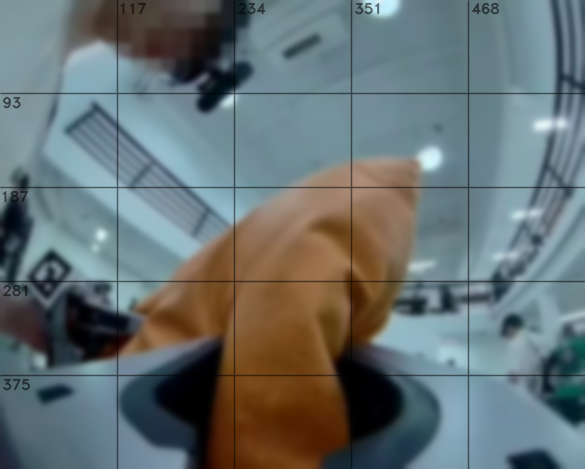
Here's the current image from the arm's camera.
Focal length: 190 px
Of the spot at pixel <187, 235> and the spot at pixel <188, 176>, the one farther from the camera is the spot at pixel <188, 176>.
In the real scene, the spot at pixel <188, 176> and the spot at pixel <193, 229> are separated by 139 centimetres, point to point.
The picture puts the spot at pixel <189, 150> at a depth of 429 centimetres.
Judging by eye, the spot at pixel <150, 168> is 309 centimetres from the camera.
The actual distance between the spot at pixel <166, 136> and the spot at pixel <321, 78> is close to 373 centimetres.
